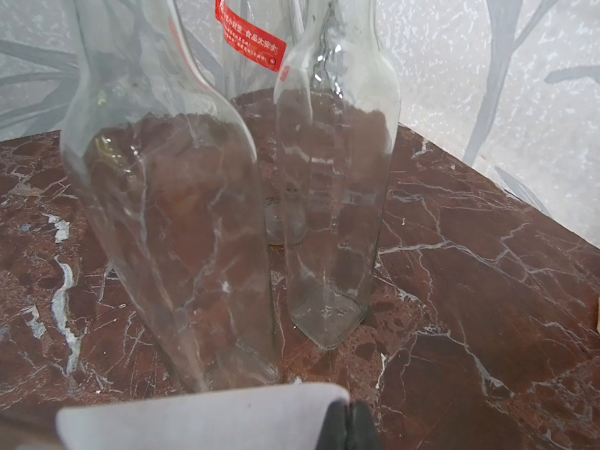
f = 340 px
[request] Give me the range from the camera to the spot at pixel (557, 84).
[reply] approx. 13.8 inches
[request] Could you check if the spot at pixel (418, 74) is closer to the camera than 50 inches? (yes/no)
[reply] yes
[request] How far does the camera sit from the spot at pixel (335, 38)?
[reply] approx. 5.9 inches
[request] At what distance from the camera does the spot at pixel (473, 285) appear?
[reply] approx. 12.2 inches
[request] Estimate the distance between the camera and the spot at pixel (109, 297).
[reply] approx. 12.6 inches
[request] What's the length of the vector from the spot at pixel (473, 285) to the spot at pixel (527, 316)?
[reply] approx. 2.0 inches
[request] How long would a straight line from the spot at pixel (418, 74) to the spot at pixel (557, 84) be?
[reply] approx. 8.3 inches
